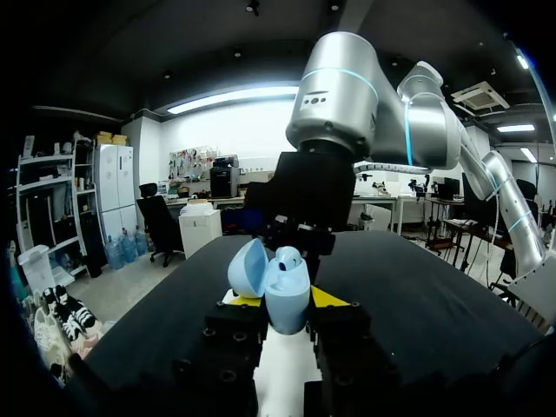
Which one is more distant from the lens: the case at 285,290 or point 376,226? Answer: point 376,226
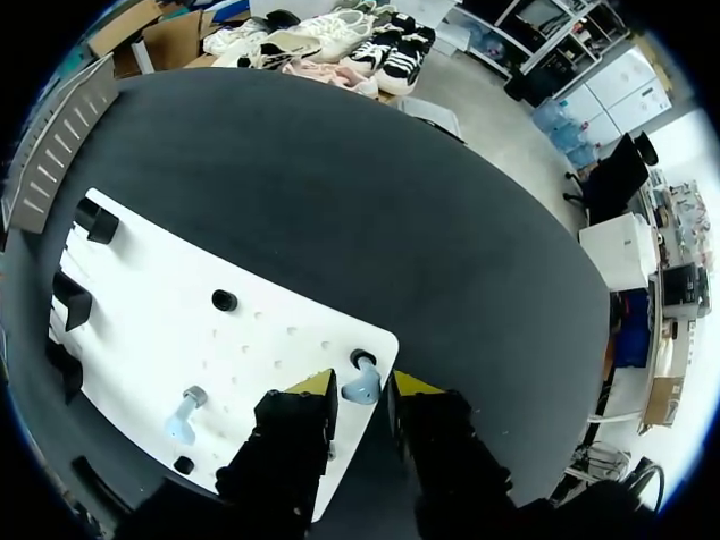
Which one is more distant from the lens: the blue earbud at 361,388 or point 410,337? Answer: point 410,337
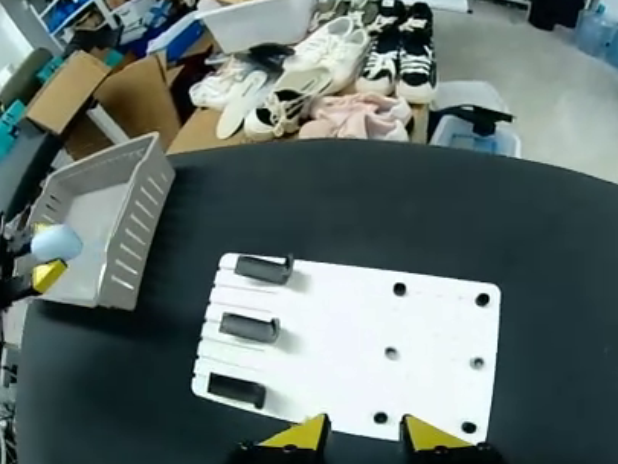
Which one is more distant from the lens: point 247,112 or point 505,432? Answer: point 247,112
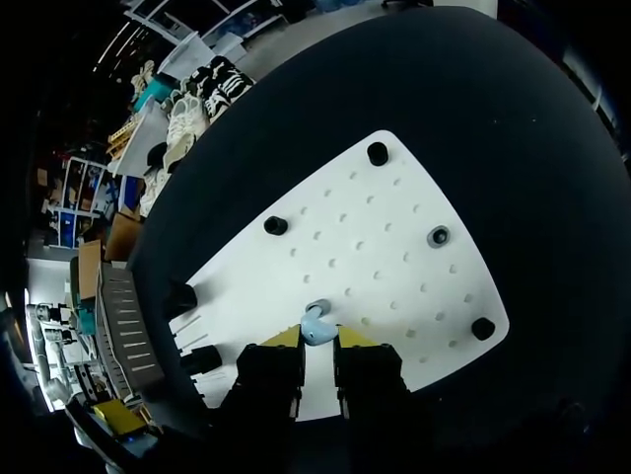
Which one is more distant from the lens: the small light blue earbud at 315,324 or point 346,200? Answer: point 346,200
